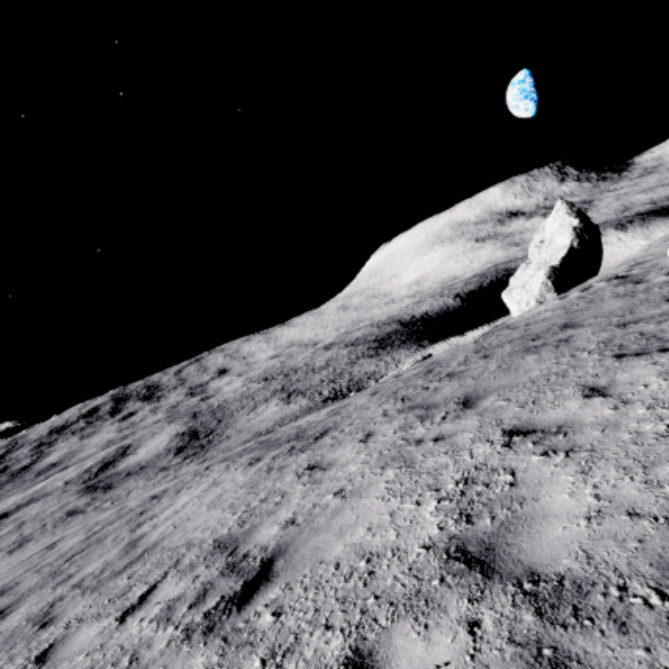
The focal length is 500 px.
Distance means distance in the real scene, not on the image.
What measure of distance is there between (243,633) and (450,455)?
2.81 metres

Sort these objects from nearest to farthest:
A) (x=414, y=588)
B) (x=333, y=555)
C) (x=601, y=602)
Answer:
(x=601, y=602) → (x=414, y=588) → (x=333, y=555)

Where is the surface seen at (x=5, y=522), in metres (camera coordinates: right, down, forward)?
(-50.44, 28.44, 81.93)

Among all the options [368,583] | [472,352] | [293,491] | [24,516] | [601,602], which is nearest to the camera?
[601,602]

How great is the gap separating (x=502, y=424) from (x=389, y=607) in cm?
306

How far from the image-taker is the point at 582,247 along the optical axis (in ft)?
96.8

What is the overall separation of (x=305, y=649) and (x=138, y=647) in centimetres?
228

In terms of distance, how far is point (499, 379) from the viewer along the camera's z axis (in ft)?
27.8

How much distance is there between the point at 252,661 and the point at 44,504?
9511 centimetres

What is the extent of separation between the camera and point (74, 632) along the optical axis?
20.9 ft

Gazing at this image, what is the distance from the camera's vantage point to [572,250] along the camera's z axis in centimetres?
2942

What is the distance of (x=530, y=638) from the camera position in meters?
2.72

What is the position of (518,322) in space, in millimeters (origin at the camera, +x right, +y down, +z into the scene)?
(5798, -417, 15623)

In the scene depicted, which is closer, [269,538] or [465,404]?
[269,538]

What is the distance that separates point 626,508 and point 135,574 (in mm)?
6746

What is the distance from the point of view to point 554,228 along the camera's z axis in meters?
31.2

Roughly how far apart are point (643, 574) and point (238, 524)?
5856mm

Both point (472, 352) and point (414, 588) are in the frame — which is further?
point (472, 352)

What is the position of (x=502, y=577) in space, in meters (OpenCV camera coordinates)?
(1.07, 1.52, 3.33)

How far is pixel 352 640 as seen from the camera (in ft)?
11.5

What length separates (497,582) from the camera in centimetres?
330

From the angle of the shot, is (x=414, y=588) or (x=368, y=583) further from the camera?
(x=368, y=583)

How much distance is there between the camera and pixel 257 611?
4573mm
